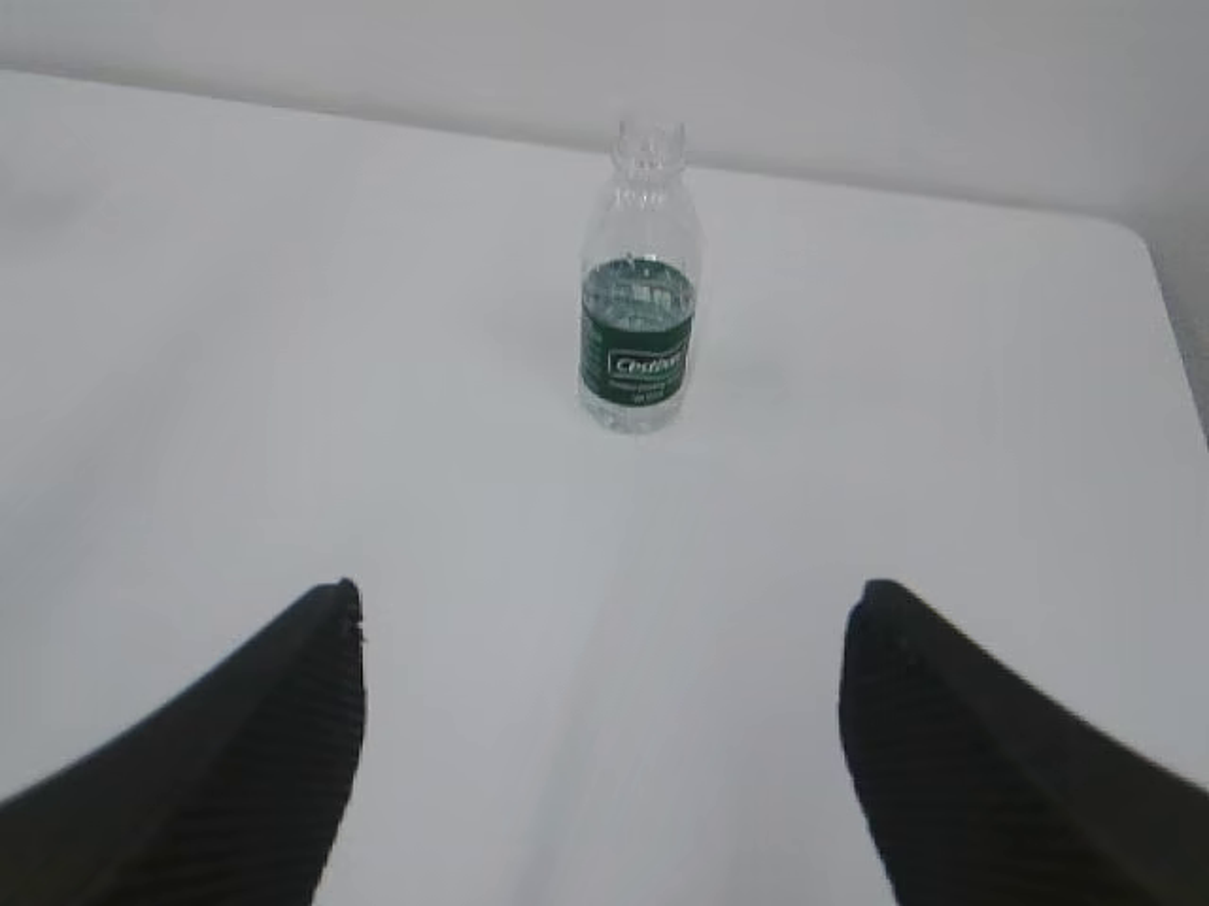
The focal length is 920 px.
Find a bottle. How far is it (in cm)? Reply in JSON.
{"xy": [639, 274], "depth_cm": 43.6}
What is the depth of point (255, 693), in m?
0.094
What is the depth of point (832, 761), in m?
0.382
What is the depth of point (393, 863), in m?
0.351
